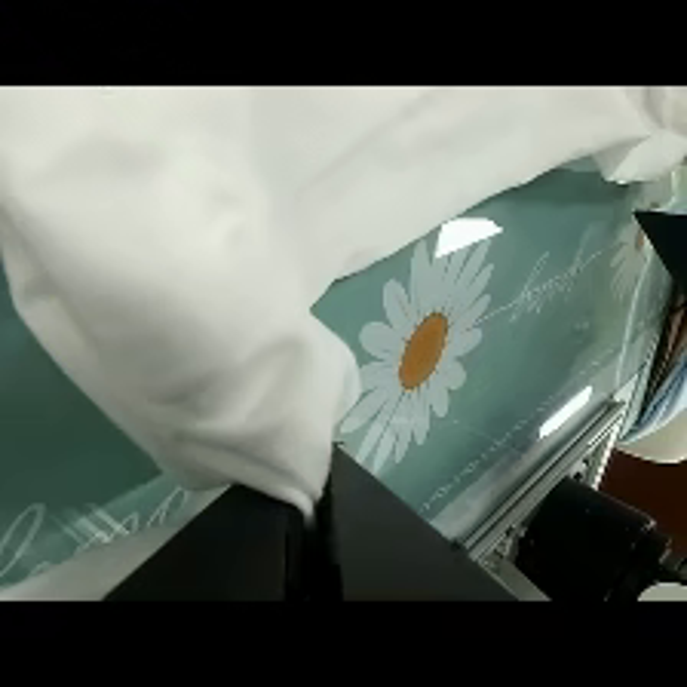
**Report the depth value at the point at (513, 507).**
~53.9 cm

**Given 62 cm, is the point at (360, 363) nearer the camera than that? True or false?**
true

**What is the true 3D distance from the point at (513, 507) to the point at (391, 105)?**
~37.3 cm

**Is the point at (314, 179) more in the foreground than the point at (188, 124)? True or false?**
false

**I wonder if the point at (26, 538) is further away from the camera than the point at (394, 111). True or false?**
false

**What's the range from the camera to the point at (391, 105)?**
~24.2 cm

